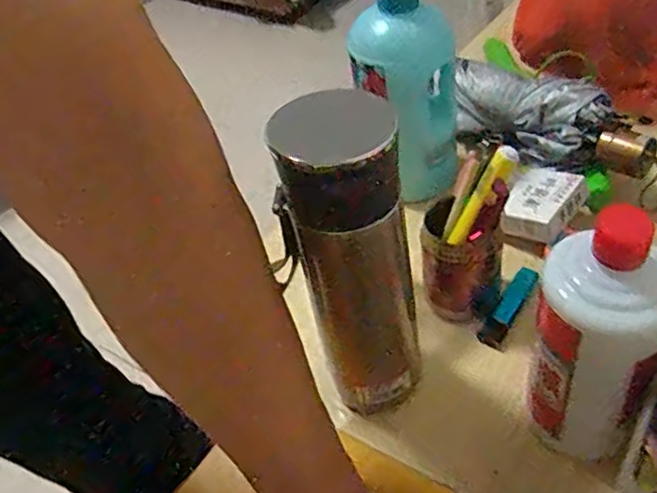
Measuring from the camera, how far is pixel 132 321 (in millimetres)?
321

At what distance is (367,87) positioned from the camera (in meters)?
0.527

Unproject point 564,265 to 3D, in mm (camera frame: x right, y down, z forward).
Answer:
(132, 11, 319)

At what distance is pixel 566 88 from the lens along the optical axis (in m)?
0.540

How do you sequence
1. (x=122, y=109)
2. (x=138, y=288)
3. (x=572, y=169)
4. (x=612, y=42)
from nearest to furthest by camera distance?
(x=122, y=109)
(x=138, y=288)
(x=572, y=169)
(x=612, y=42)

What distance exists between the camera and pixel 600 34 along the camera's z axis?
2.145 ft

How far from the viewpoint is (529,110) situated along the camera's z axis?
56.4 cm

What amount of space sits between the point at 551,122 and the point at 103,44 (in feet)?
1.369

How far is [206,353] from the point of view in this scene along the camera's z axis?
12.96 inches

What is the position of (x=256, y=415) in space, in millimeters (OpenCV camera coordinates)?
(-35, 89, 339)

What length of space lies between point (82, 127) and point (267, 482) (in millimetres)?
203

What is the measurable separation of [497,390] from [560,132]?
253 millimetres

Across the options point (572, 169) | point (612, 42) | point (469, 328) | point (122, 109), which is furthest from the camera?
point (612, 42)

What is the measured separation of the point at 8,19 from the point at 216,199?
107mm

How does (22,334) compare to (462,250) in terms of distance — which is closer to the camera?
(462,250)

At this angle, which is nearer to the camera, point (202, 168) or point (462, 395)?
point (202, 168)

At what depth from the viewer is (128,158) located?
0.951 ft

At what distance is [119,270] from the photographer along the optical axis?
12.27 inches

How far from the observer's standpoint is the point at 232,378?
333mm

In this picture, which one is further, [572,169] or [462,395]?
[572,169]

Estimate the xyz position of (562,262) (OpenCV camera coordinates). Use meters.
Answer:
(0.131, 0.010, 0.321)

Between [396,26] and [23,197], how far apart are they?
322 millimetres

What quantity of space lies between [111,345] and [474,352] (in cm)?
41.3
